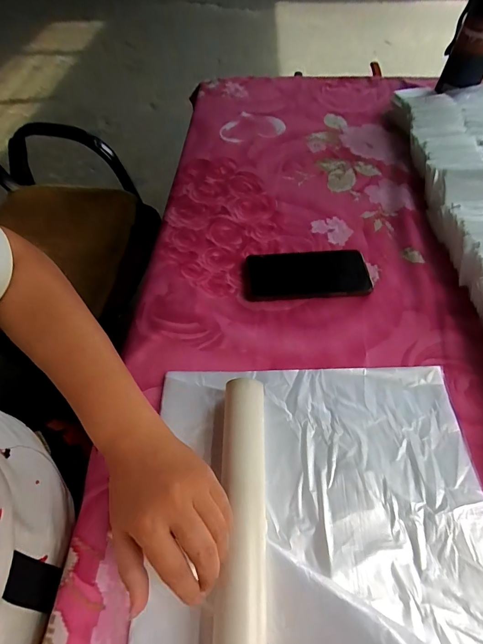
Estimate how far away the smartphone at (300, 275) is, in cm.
45.8
